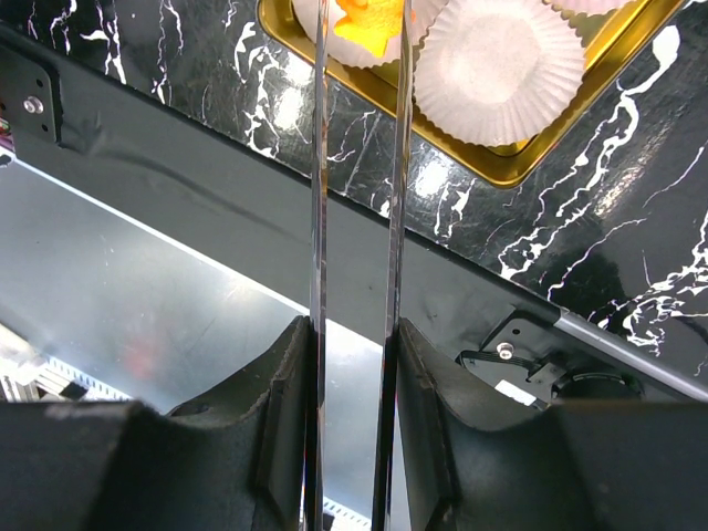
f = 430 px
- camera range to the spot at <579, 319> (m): 0.338
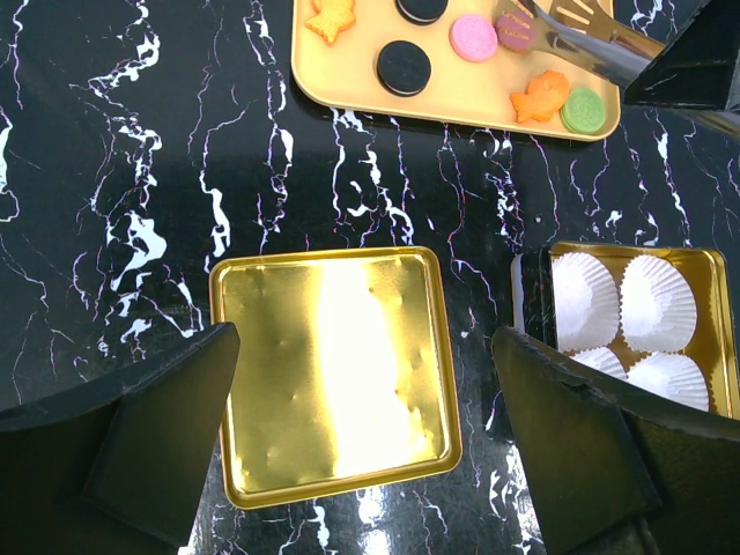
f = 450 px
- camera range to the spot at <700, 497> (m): 0.059
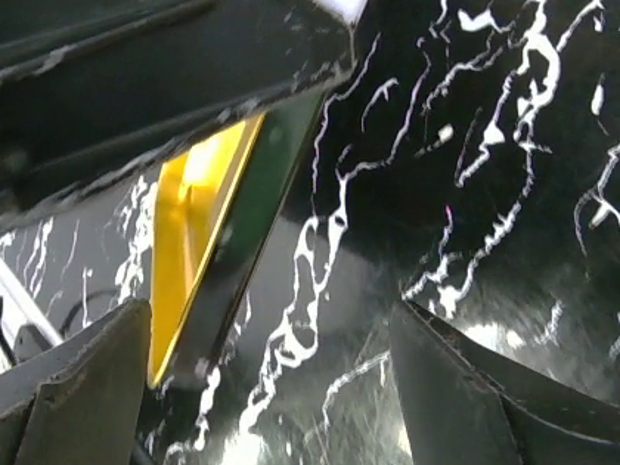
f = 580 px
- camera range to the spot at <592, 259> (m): 0.216
